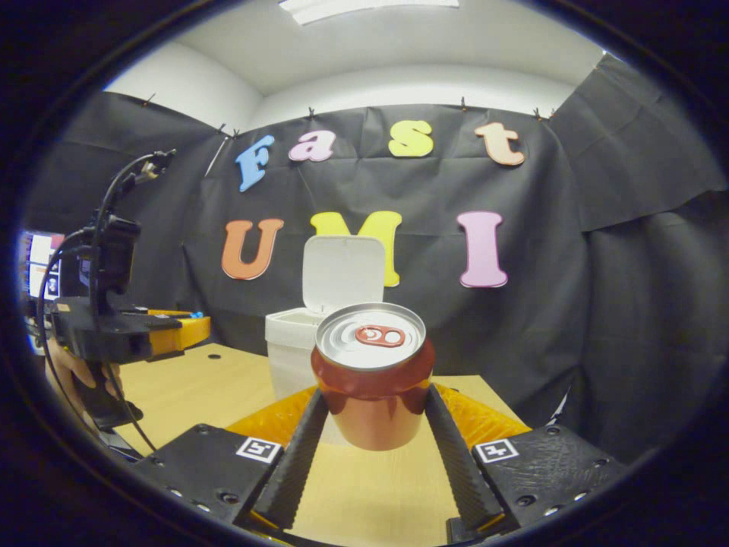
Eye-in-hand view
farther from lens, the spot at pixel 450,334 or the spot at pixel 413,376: the spot at pixel 450,334
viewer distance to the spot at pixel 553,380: 62.4 cm
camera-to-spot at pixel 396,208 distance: 87.1 cm
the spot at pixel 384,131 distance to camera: 92.4 cm
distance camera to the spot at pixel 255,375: 68.9 cm
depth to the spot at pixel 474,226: 77.1 cm
